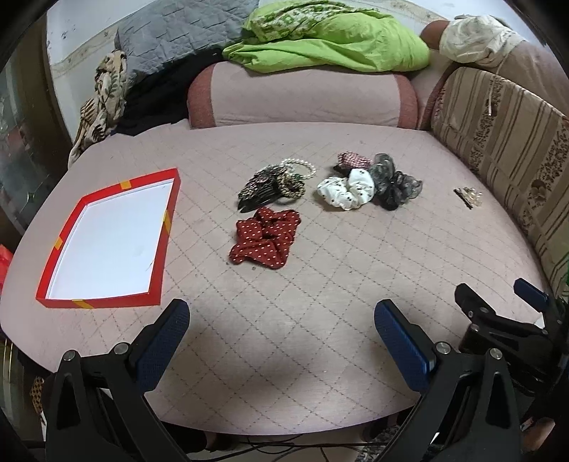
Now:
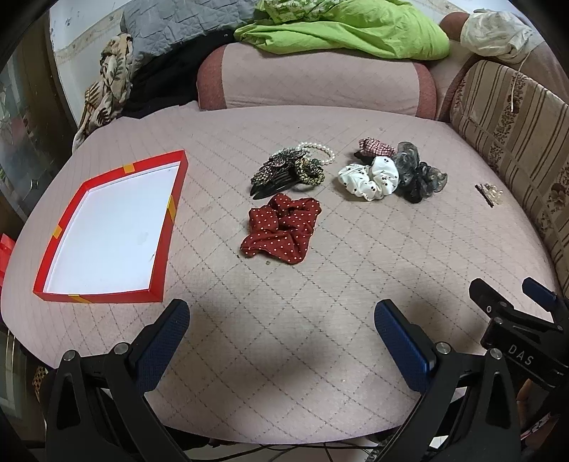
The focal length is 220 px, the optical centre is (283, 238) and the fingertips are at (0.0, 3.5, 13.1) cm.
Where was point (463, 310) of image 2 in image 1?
[439, 305]
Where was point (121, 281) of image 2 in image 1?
[121, 287]
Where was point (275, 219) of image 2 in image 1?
[259, 229]
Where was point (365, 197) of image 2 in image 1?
[343, 207]
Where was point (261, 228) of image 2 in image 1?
[247, 237]
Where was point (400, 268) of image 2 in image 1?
[375, 269]
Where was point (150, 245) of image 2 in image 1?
[148, 255]
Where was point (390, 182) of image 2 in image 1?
[365, 192]
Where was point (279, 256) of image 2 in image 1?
[263, 261]
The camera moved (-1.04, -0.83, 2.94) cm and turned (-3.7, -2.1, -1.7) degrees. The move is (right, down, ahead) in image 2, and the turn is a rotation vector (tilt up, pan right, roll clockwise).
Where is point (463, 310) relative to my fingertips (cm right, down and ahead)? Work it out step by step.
In image 1: (439, 305)
Lens distortion: too large to triangulate
Depth by eye ≈ 19.0 cm
Right of the camera ≈ 22.0 cm
Down from the camera ≈ 8.8 cm
Offset = (right, down, depth) - fingertips = (22.0, 8.8, 19.0) - (0.0, 3.5, 13.1) = (22.0, 5.3, 5.9) cm
Would closing now pinch that exact spot? no
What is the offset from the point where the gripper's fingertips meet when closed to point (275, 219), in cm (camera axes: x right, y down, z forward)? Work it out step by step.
In image 1: (259, 229)
Lens distortion: small
Without the rotation = (259, 229) rotated by (3.7, 2.1, 1.7) degrees = (268, 214)
Parallax in x = 268 - 275 = -7 px, too small to triangulate
Depth by eye ≈ 23.7 cm
Right of the camera = (x - centre x) · depth / focal length = (275 - 283) · 23.7 / 220 = -0.9 cm
Down from the camera = (y - centre y) · depth / focal length = (219 - 238) · 23.7 / 220 = -2.0 cm
Offset = (right, down, depth) - fingertips = (-0.9, -2.0, 23.7) - (0.0, 3.5, 13.1) = (-0.9, -5.5, 10.6) cm
Would closing now pinch that exact spot? no
